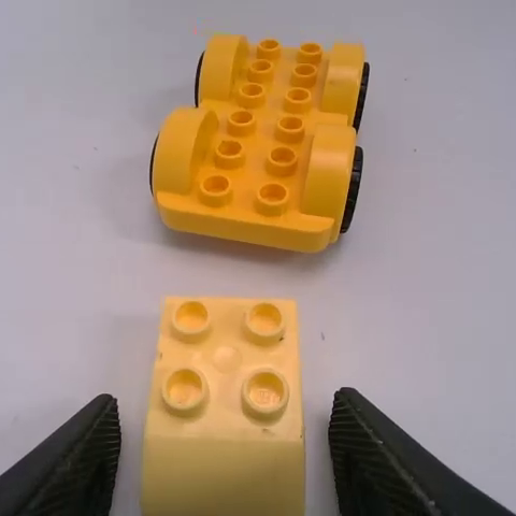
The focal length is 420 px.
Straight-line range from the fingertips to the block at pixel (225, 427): 9mm.
